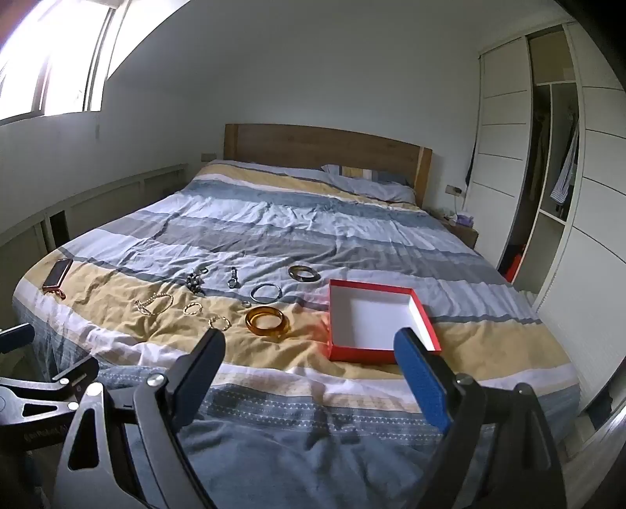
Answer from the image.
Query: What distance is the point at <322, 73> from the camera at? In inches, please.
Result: about 64 in
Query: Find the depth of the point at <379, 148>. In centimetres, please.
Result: about 184 cm
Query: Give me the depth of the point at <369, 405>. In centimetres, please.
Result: about 29 cm
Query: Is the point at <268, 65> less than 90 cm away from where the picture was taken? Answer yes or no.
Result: no
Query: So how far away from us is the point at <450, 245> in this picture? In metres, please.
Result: about 0.96 m
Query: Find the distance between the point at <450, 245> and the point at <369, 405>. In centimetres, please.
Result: about 92 cm
